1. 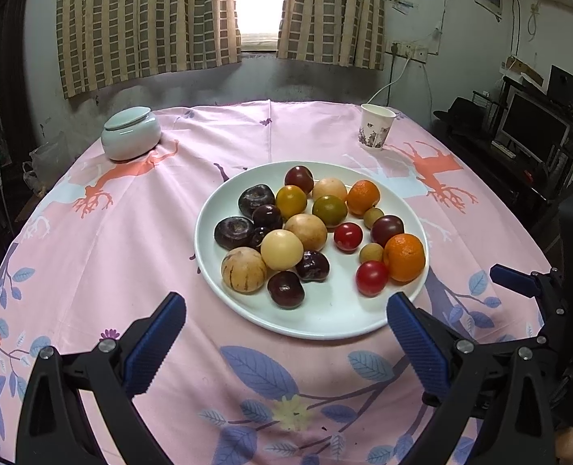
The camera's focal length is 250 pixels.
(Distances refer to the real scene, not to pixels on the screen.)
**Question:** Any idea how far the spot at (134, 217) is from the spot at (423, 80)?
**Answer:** About 1.413 m.

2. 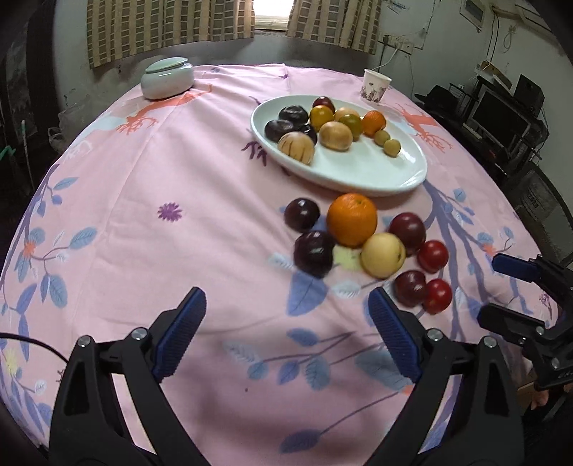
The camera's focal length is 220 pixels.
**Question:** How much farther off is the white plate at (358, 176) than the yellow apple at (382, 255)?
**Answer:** Approximately 0.095 m.

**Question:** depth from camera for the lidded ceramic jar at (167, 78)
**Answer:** 0.348 m, roughly.

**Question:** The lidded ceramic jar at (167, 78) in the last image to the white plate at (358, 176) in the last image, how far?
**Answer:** 0.459 m

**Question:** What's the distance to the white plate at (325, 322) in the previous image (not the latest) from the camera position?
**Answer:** 0.208 m.

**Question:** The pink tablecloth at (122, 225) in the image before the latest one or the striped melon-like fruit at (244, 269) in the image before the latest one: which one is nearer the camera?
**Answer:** The striped melon-like fruit.

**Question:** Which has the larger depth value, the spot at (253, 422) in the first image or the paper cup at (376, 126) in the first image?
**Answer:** The paper cup at (376, 126) in the first image lies farther out.

